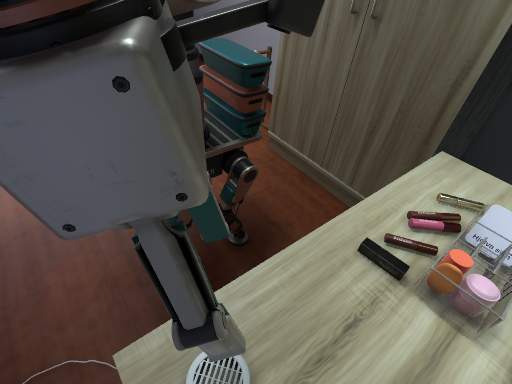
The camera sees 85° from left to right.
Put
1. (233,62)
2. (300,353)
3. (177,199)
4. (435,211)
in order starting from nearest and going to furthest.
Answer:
(177,199) → (300,353) → (435,211) → (233,62)

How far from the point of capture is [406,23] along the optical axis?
3.482 ft

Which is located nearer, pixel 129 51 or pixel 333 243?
pixel 129 51

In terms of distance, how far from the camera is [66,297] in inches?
43.66

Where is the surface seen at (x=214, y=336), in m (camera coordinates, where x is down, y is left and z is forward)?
(0.073, 0.021, 0.141)

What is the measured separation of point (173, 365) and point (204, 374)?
0.134 feet

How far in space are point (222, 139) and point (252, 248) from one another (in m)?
0.583

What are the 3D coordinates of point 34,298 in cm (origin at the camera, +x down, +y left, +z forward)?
(41.5, 86.3, 109.6)

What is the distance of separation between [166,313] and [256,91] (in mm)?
895

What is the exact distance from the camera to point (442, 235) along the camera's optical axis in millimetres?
491

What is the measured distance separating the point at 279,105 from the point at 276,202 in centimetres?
63.1

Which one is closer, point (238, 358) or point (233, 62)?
point (238, 358)

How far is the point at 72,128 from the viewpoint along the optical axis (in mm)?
78

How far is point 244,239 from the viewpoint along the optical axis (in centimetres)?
137.0

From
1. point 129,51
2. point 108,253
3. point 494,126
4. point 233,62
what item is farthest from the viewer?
point 494,126

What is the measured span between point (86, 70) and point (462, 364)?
1.499 feet

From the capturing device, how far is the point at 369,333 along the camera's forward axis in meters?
0.353

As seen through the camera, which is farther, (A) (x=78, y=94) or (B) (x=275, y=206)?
(B) (x=275, y=206)

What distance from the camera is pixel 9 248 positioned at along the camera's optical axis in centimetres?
125.1

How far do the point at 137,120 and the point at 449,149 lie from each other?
1.519m

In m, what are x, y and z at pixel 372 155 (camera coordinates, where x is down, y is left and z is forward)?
(-0.179, -0.571, 1.380)

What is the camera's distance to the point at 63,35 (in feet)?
0.257

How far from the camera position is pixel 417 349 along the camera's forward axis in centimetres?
34.4
